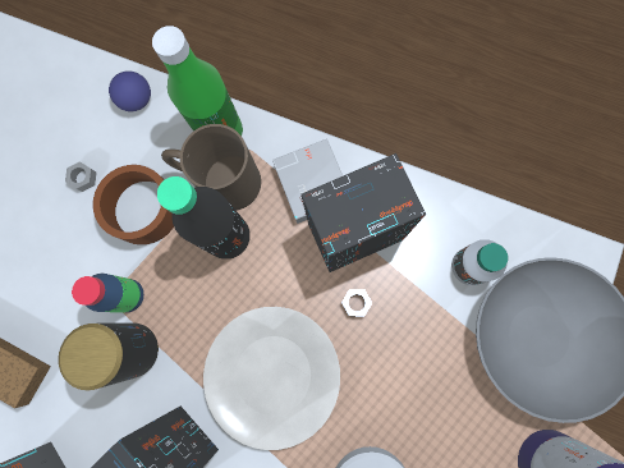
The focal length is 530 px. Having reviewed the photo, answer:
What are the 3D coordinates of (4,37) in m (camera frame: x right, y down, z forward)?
(-0.438, -0.279, 0.737)

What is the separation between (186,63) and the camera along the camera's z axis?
0.496 metres

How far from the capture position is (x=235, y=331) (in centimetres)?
64.4

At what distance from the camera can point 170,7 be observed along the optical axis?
1631 mm

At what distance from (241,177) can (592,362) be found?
46.1 centimetres

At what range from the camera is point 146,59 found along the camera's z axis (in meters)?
1.605

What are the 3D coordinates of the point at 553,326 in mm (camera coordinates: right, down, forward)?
(291, 112, 641)

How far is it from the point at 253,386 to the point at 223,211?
0.775 feet

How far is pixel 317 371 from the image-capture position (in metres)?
0.639

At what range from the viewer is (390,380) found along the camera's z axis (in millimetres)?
642

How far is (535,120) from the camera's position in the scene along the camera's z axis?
60.09 inches

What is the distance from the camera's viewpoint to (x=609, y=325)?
61.6 cm

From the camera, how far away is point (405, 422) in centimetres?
63.4

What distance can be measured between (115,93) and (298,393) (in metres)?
0.439

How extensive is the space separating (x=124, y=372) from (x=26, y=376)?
155mm

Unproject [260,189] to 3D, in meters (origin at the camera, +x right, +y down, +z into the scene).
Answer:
(-0.068, -0.058, 0.686)
